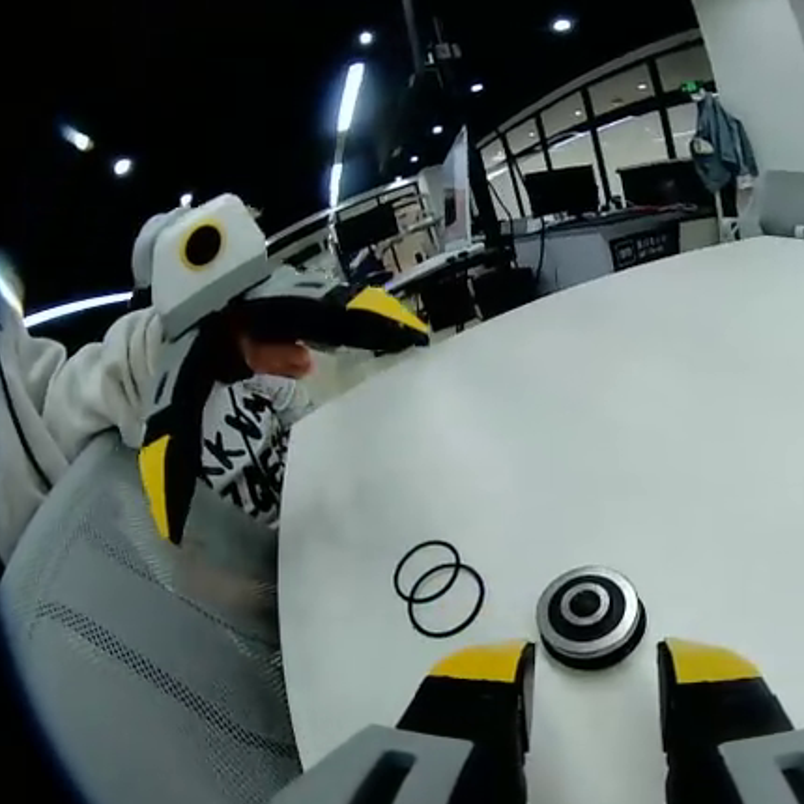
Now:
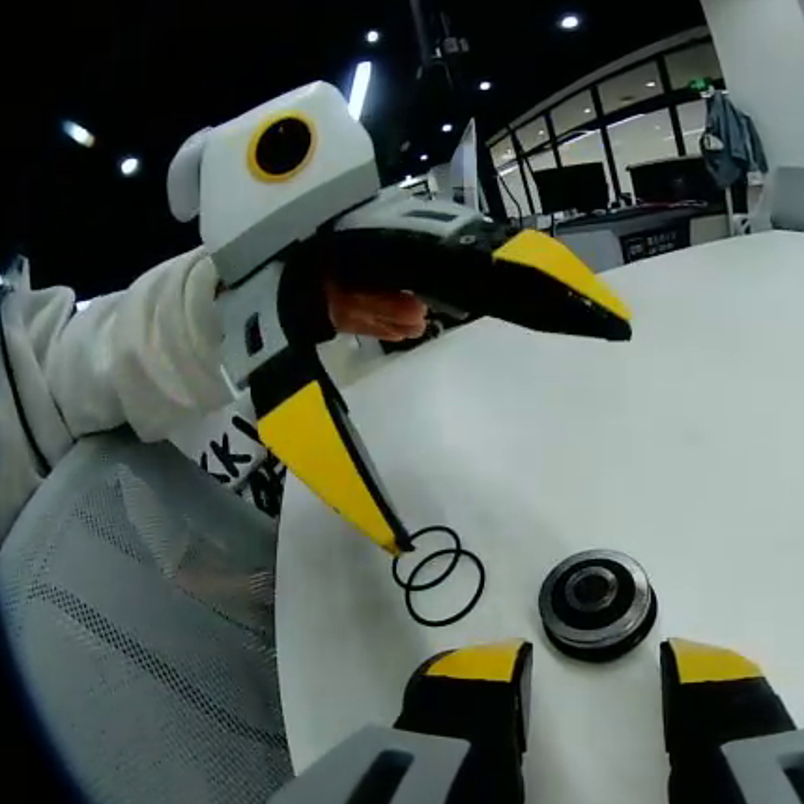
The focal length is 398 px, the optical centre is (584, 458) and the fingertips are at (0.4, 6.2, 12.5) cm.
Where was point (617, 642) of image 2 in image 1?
[610, 652]
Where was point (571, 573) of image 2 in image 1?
[566, 588]
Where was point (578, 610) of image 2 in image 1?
[574, 623]
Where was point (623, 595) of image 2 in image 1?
[615, 609]
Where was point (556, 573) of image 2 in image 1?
[552, 588]
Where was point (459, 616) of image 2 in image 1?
[459, 628]
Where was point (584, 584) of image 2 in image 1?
[578, 599]
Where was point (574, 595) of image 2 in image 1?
[570, 609]
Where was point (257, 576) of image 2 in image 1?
[259, 587]
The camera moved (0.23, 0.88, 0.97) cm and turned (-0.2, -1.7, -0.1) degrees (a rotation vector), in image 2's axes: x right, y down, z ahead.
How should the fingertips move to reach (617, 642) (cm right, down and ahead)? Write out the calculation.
In image 1: (610, 652)
Lens distortion: too large to triangulate
Depth ≈ 12.4 cm
Right of the camera ≈ 1.1 cm
Down from the camera ≈ 6.2 cm
From the fingertips = (right, down, depth) − fingertips = (1.1, 6.2, 12.4) − (0.4, 6.2, 12.5) = (0.7, 0.0, -0.1) cm
Between the fingers? yes
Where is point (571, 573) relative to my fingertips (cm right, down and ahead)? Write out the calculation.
In image 1: (566, 588)
Lens distortion: too large to triangulate
Depth ≈ 14.6 cm
Right of the camera = (x − centre x) × depth ÷ focal length = (571 − 584) × 14.6 ÷ 398 = -0.5 cm
Down from the camera = (y − centre y) × depth ÷ focal length = (573 − 458) × 14.6 ÷ 398 = 4.2 cm
From the fingertips = (right, down, depth) − fingertips = (-0.5, 4.2, 14.6) − (0.4, 6.2, 12.5) = (-0.9, -2.0, 2.1) cm
Between the fingers? no
